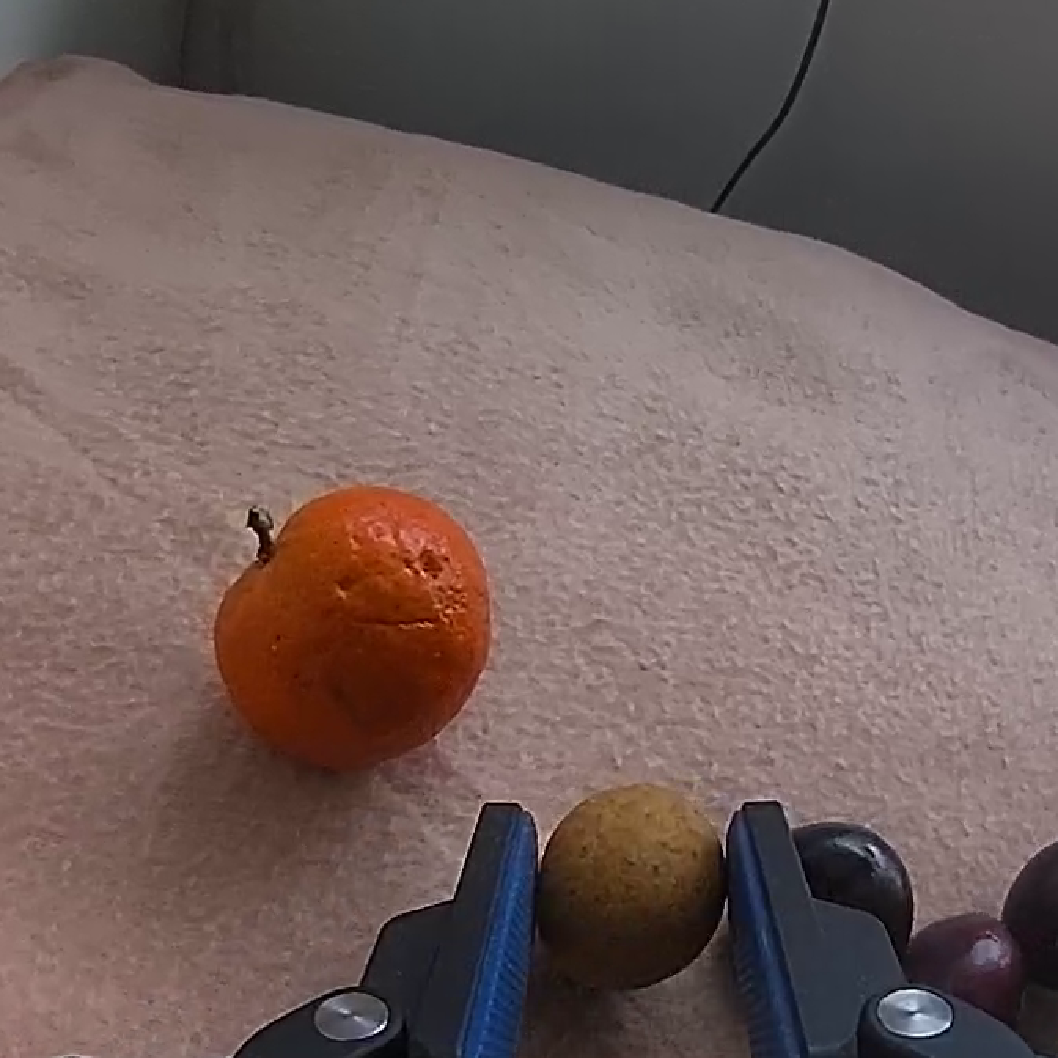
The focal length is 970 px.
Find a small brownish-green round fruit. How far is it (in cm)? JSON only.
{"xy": [629, 874], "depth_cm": 11.7}
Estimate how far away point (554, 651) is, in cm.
16.5
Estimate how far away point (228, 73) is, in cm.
38.1
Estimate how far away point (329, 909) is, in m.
0.123
